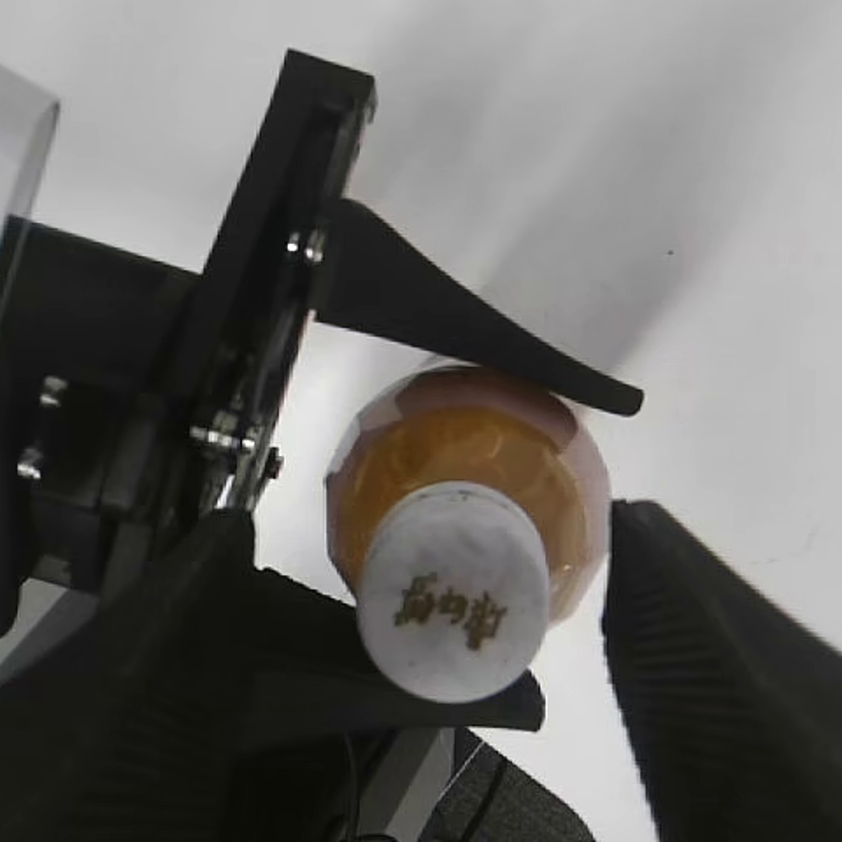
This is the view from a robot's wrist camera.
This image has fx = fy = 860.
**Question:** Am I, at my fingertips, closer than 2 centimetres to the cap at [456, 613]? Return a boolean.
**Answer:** true

